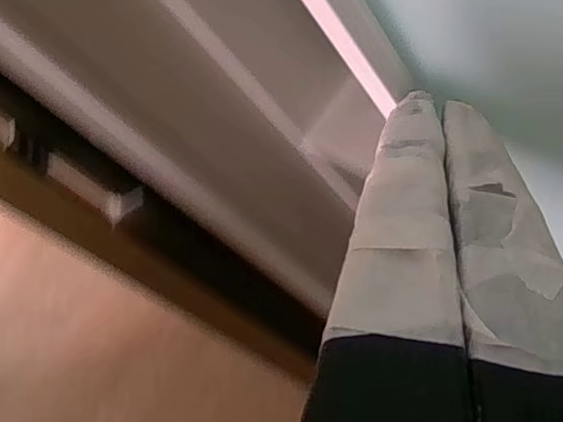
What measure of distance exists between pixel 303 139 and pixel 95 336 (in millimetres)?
999

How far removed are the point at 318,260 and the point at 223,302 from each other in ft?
0.584

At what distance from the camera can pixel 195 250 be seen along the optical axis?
92.8cm

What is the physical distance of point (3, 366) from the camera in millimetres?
1647

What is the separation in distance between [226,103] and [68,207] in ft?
0.718

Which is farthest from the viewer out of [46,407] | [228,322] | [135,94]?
[46,407]

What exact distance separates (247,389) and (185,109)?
0.738m

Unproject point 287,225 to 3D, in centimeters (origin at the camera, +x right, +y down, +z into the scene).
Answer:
(1.0, 1.5, 77.1)

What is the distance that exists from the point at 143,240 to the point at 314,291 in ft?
0.719

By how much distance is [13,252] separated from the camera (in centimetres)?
189.9

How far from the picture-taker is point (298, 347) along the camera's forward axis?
1.074m

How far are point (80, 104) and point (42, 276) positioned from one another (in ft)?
4.251

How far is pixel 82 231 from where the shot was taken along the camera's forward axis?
29.68 inches

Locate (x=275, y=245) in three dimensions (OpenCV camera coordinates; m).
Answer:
(-0.003, 0.039, 0.769)

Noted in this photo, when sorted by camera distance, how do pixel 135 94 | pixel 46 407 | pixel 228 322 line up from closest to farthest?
pixel 135 94 → pixel 228 322 → pixel 46 407

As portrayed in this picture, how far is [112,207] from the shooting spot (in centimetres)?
81.0

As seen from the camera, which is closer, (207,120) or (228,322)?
(207,120)

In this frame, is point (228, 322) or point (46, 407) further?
point (46, 407)

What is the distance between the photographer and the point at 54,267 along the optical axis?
1746 mm

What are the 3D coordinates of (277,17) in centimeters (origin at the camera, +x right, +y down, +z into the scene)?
(-0.3, -18.8, 62.9)

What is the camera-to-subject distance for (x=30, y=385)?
1.561m

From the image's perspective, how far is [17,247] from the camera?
1.900 metres

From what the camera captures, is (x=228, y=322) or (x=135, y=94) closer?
(x=135, y=94)
